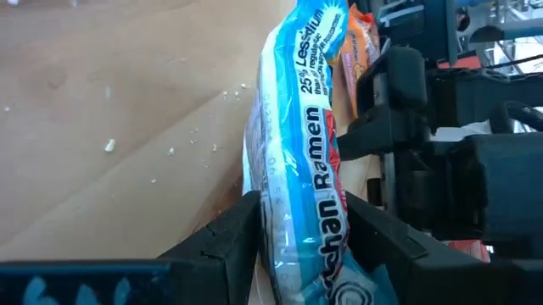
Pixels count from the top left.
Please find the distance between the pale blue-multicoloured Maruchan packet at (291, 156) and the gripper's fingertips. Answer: ~4 cm
